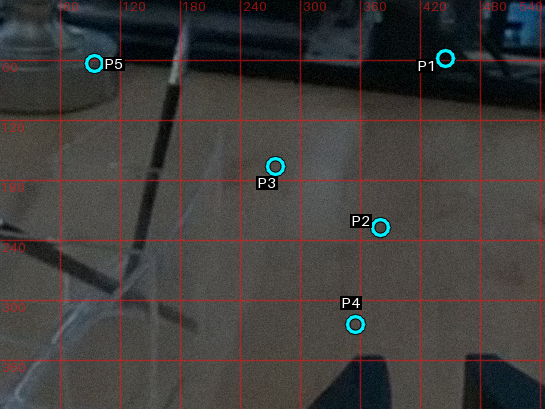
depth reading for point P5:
63.2 centimeters
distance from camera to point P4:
38.9 centimeters
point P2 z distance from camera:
48.1 centimeters
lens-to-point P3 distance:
55.4 centimeters
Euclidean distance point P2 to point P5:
27.6 centimeters
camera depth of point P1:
71.1 centimeters
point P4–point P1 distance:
38.9 centimeters
